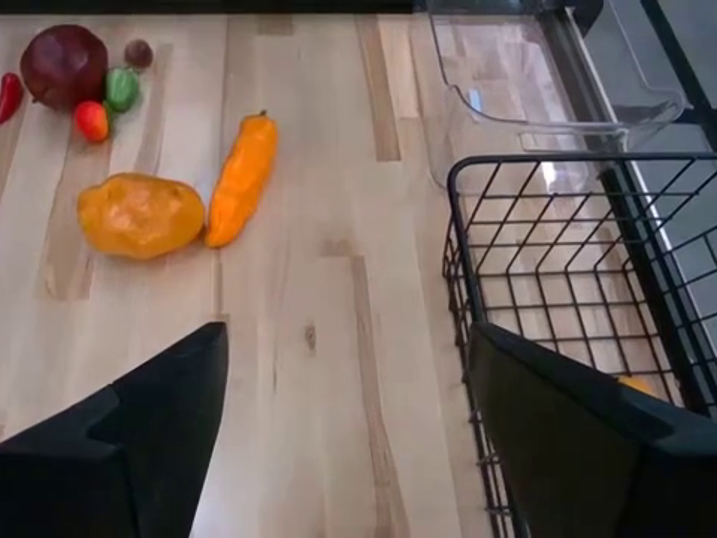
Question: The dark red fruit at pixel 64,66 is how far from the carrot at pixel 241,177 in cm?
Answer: 18.5 centimetres

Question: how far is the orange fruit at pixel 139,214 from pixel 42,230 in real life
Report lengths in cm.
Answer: 11.1 centimetres

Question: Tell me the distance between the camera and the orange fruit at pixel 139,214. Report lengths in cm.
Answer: 33.7 centimetres

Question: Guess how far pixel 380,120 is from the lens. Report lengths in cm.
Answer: 47.1 centimetres

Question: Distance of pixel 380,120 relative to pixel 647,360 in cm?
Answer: 30.5 centimetres

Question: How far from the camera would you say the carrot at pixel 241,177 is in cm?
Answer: 38.7 centimetres

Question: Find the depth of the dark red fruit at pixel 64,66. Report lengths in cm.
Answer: 39.0 centimetres

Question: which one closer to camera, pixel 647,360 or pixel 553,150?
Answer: Pixel 647,360

